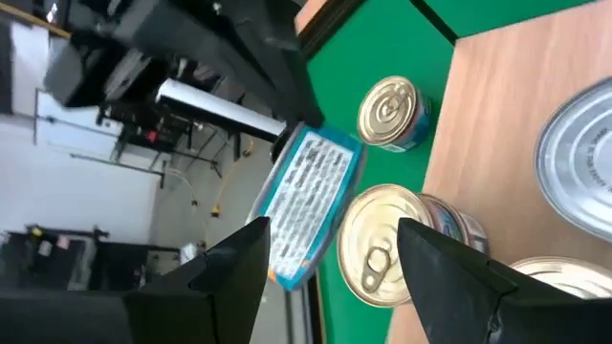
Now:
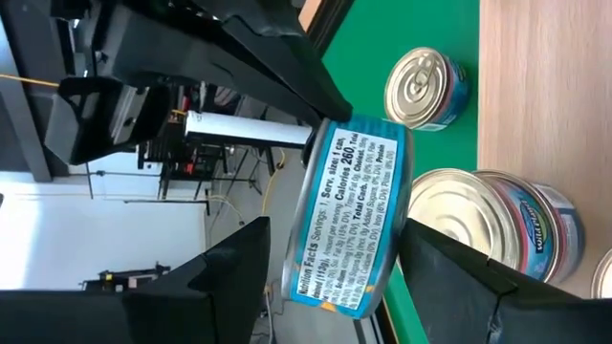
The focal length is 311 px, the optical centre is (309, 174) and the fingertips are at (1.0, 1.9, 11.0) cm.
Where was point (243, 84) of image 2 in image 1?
[243, 81]
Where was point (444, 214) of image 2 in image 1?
[385, 222]
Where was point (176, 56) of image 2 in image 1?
[191, 41]
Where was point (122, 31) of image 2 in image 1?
[150, 8]
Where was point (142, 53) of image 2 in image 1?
[161, 30]
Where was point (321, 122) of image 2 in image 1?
[297, 125]
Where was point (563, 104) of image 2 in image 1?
[496, 153]
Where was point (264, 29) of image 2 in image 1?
[268, 38]
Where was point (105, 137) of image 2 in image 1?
[99, 91]
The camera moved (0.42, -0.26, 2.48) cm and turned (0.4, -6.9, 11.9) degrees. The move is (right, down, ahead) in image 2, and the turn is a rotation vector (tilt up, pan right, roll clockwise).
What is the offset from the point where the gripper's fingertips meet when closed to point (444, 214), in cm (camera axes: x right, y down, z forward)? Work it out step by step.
Same point in image 1: (385, 222)
Lens distortion: small
Corrected for the turn = (385, 222) rotated by (-0.4, 6.9, -11.9) degrees = (435, 205)
Disparity in x = 435 - 444 = -9 px, too small to triangulate
Depth by eye ≈ 18.4 cm
Right of the camera = (x - centre x) × depth / focal length = (444 - 309) × 18.4 / 311 = 8.0 cm
Down from the camera = (y - centre y) × depth / focal length = (214 - 174) × 18.4 / 311 = 2.4 cm
Offset = (right, down, depth) - fingertips = (8.0, 2.4, 18.4) - (1.0, 1.9, 11.0) = (7.0, 0.5, 7.4) cm
Would the fingertips close on that exact spot? no
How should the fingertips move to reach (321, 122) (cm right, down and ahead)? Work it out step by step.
Same point in image 1: (297, 125)
Lens distortion: small
Corrected for the turn = (297, 125) rotated by (-0.4, 6.9, -11.9) degrees = (325, 127)
Disparity in y = 127 - 122 = 5 px, too small to triangulate
Depth by eye ≈ 9.8 cm
Right of the camera = (x - centre x) × depth / focal length = (321 - 309) × 9.8 / 311 = 0.4 cm
Down from the camera = (y - centre y) × depth / focal length = (122 - 174) × 9.8 / 311 = -1.6 cm
Offset = (right, down, depth) - fingertips = (0.4, -1.6, 9.8) - (1.0, 1.9, 11.0) = (-0.6, -3.5, -1.2) cm
Would the fingertips close on that exact spot? no
